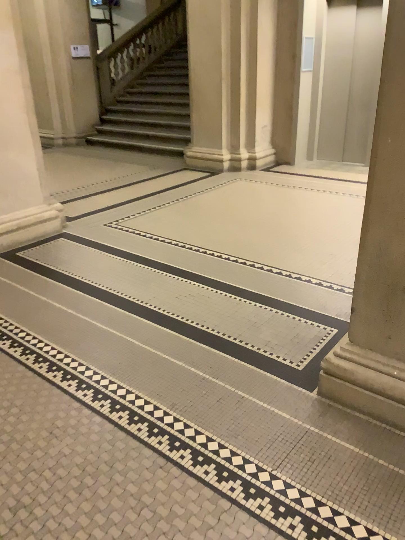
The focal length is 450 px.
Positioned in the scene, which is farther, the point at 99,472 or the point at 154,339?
the point at 154,339

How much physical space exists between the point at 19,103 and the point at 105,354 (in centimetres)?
256

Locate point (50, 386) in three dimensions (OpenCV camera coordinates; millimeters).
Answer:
(-757, 611, 2252)

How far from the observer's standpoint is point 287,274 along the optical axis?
3363 mm

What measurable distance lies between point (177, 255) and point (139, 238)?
506 millimetres

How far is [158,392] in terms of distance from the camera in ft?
7.18

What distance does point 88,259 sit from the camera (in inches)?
146

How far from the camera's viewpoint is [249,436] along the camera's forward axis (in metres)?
1.92

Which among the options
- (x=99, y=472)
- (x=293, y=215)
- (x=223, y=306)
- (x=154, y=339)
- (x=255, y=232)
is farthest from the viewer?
(x=293, y=215)

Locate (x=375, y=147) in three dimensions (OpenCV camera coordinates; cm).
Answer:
(65, -43, 167)

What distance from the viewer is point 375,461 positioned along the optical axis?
1764mm

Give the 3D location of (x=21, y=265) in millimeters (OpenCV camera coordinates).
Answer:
(-1455, 14, 3619)

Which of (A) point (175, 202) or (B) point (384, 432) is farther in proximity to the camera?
(A) point (175, 202)

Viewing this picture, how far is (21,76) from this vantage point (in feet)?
12.8

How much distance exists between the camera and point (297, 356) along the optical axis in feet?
7.99

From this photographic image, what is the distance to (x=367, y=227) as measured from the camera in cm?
177

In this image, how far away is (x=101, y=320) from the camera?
284cm

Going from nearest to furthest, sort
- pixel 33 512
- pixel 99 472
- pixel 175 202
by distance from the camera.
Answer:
pixel 33 512, pixel 99 472, pixel 175 202

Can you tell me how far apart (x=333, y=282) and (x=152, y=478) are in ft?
6.50

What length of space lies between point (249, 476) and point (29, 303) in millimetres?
1982

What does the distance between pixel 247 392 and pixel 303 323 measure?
2.33ft

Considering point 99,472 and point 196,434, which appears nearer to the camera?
point 99,472

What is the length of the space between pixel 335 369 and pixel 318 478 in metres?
0.51
